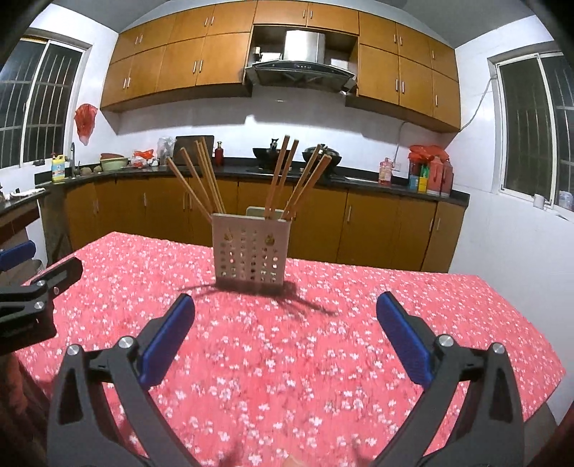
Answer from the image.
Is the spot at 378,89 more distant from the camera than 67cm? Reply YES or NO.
YES
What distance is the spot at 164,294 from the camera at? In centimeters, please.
34.3cm
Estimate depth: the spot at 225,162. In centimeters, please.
196.6cm
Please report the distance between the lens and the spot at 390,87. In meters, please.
1.395m
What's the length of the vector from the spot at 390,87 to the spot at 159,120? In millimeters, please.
2260mm
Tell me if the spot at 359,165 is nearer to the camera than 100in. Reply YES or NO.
YES
